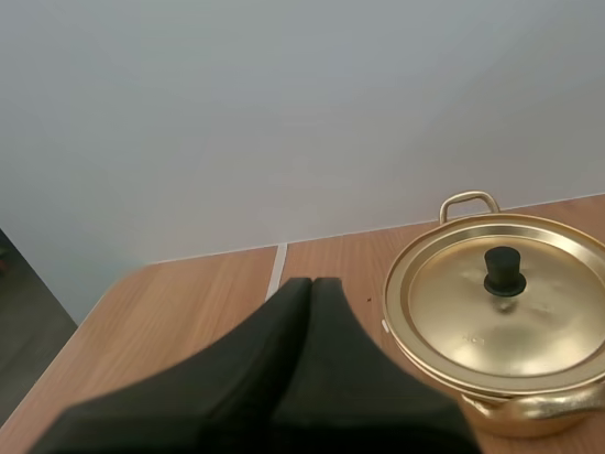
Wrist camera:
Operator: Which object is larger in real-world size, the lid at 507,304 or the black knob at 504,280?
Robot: the lid
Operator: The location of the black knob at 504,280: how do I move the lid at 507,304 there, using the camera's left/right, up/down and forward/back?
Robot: left 1 mm / up 15 mm / forward 4 mm
